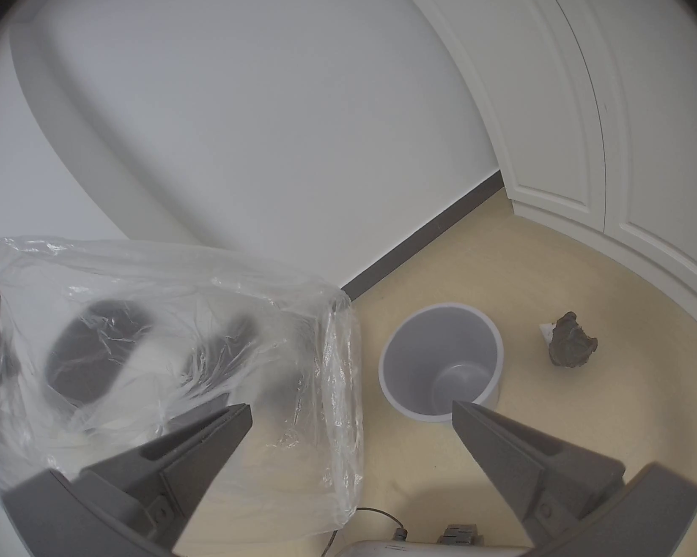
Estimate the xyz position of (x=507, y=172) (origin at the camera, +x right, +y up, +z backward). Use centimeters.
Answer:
(56.7, 39.0, -63.9)

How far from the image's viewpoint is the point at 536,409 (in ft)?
1.091

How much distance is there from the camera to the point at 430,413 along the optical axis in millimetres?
456

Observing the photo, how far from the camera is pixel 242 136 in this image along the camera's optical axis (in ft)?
2.056

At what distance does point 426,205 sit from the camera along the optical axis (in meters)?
0.895

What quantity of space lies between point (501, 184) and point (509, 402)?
99.5 centimetres

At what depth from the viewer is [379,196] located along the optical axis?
0.836 metres

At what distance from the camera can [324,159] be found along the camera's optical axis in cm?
72.9

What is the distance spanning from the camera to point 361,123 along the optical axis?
2.276 ft

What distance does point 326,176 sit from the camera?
2.494ft

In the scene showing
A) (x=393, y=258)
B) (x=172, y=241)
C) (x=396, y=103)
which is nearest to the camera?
(x=172, y=241)

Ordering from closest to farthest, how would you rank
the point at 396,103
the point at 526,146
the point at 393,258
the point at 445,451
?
1. the point at 445,451
2. the point at 526,146
3. the point at 396,103
4. the point at 393,258

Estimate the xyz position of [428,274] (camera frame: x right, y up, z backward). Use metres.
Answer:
(0.321, 0.017, -0.849)

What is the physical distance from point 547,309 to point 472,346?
273mm

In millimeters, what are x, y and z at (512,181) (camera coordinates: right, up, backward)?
(590, 362, -645)

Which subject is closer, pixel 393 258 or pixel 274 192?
pixel 274 192

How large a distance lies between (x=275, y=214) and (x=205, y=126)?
406 millimetres

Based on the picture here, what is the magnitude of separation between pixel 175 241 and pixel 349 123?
0.722 meters

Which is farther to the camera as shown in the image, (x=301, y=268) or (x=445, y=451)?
(x=301, y=268)

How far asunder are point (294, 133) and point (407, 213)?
0.538 metres

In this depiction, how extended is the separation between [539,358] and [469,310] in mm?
282

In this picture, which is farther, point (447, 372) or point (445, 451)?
point (447, 372)

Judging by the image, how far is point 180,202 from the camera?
0.660 meters
